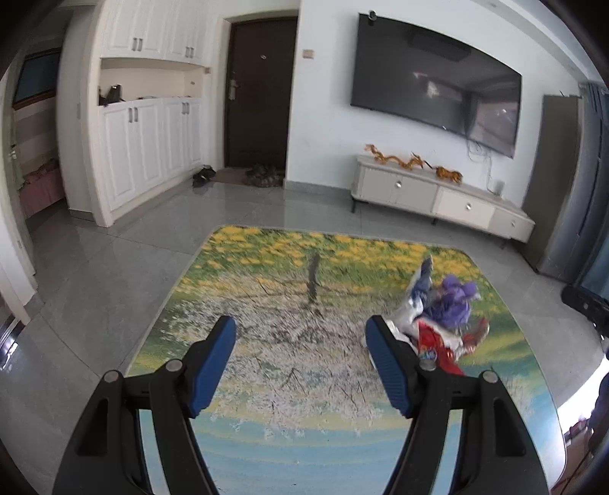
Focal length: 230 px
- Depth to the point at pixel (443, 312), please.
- 10.5 in
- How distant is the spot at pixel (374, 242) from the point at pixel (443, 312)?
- 9.5 in
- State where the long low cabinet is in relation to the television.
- The long low cabinet is below the wall-mounted television.
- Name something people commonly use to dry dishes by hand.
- A tea towel.
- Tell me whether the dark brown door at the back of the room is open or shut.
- It is shut.
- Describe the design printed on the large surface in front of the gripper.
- It has a printed nature scene with yellow flowers, pale blossoms on branches and blue at the near edge.
